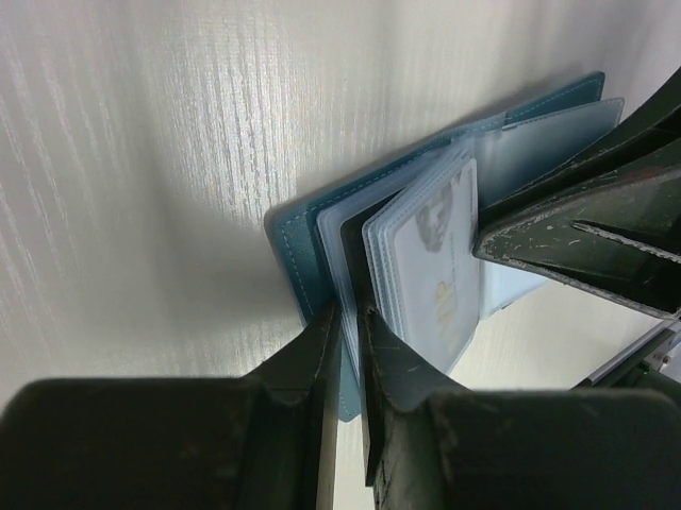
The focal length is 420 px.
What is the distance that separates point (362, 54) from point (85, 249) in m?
0.091

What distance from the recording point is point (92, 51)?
0.280 ft

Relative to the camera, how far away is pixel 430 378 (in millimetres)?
80

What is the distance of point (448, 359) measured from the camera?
0.182 metres

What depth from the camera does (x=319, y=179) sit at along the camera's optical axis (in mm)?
130

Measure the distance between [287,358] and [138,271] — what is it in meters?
0.049

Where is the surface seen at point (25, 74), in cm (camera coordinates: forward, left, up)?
(8.1, 6.3, 3.6)

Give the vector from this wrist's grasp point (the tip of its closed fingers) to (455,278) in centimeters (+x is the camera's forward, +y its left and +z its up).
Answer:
(1.9, -4.4, 1.0)

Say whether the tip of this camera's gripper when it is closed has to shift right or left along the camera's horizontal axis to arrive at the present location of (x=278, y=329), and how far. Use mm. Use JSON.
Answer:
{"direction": "left", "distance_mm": 24}

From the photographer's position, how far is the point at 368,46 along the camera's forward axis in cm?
12.1

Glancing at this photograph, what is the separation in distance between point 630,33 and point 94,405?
0.258m

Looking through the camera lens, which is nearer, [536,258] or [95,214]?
[95,214]

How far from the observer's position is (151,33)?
90mm

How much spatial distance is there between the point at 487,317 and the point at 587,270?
5.5cm

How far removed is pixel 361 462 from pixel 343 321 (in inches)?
4.09

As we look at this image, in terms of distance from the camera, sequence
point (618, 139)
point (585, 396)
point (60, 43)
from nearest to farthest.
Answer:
1. point (585, 396)
2. point (60, 43)
3. point (618, 139)

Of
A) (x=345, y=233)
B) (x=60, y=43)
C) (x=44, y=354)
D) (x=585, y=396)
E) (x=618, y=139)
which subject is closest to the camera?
(x=585, y=396)

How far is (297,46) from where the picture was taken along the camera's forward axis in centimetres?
10.9

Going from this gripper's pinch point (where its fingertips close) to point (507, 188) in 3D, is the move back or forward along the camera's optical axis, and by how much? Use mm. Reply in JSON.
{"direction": "forward", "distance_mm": 26}

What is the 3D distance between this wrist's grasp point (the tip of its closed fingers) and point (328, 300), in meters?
0.012

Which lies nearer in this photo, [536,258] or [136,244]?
[136,244]

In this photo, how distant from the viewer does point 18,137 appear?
0.275 ft

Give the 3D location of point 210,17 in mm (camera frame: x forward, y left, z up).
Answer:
(95, 31, 55)

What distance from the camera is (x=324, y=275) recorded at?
14.2cm

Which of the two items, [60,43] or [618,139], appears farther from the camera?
[618,139]

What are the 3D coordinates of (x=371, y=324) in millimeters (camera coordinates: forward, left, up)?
(115, -7, -19)

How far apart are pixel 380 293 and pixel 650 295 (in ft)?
0.370
